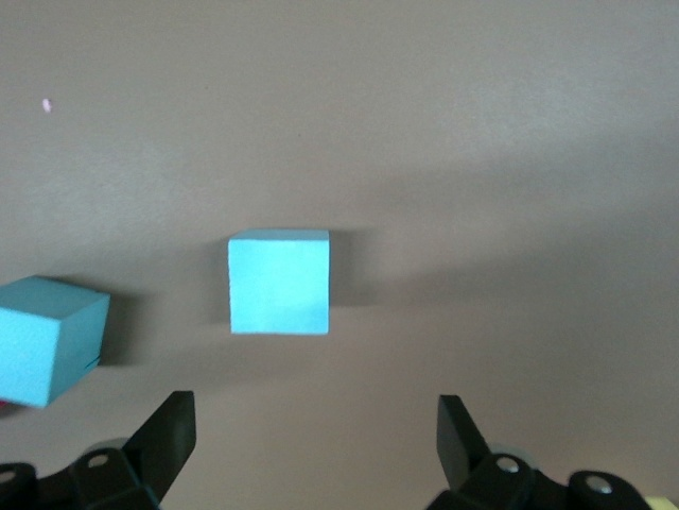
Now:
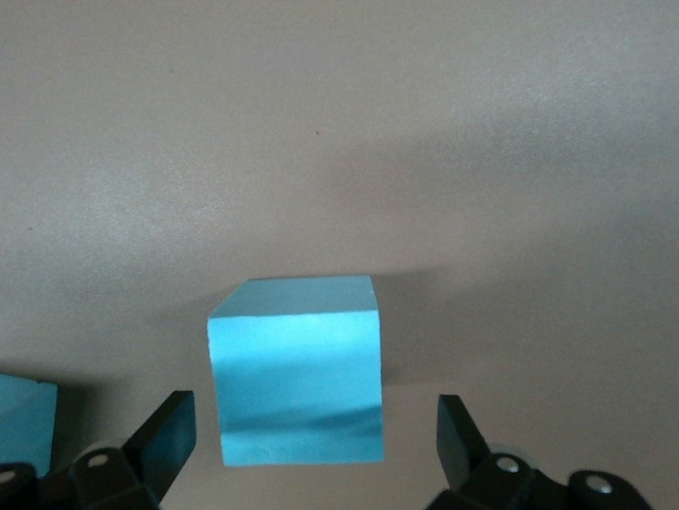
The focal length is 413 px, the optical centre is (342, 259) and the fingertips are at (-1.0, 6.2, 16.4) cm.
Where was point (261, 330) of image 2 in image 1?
[260, 249]
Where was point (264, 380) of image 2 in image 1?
[260, 280]
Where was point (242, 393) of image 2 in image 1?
[246, 288]
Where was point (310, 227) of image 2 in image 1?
[291, 196]
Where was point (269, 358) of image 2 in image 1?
[264, 266]
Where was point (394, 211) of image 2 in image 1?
[346, 190]
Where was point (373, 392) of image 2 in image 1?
[323, 290]
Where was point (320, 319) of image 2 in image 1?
[296, 244]
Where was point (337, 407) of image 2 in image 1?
[302, 298]
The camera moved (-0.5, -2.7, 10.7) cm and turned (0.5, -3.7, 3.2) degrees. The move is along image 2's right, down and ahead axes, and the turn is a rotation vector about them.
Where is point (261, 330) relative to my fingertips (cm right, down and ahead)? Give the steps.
In image 1: (260, 249)
Lens distortion: small
Without the rotation = (260, 249) rotated by (-0.5, 3.7, -3.2) degrees = (287, 256)
Shift in y = 256 - 330 = -74 px
Pixels from centre = 256 - 259 = -3 px
Depth = (focal length · move down - pixels from centre · move ahead) / shift = (413 · (-2.7) - (-3) · 10.7) / (-74) = (-1115.1 - (-32.1)) / (-74) = -1083 / (-74) = 14.6 cm
Right of the camera = (x - centre x) · depth / focal length = (261 - 342) · 14.6 / 413 = -2.9 cm
Down from the camera = (y - centre y) · depth / focal length = (330 - 259) · 14.6 / 413 = 2.5 cm
Offset = (right, down, depth) - fingertips = (-2.9, 2.5, 14.6) - (-1.0, 6.2, 16.4) = (-1.9, -3.7, -1.8) cm
Between the fingers? no
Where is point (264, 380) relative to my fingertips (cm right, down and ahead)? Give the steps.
In image 1: (260, 280)
Lens distortion: small
Without the rotation = (260, 280) rotated by (-0.5, 3.7, -3.2) degrees = (289, 287)
Shift in y = 287 - 380 = -93 px
Pixels from centre = 287 - 259 = 28 px
Depth = (focal length · move down - pixels from centre · move ahead) / shift = (413 · (-2.7) - 28 · 10.7) / (-93) = (-1115.1 - 299.6) / (-93) = -1414.7 / (-93) = 15.2 cm
Right of the camera = (x - centre x) · depth / focal length = (264 - 342) · 15.2 / 413 = -2.9 cm
Down from the camera = (y - centre y) · depth / focal length = (380 - 259) · 15.2 / 413 = 4.5 cm
Offset = (right, down, depth) - fingertips = (-2.9, 4.5, 15.2) - (-1.0, 6.2, 16.4) = (-1.9, -1.7, -1.2) cm
Between the fingers? no
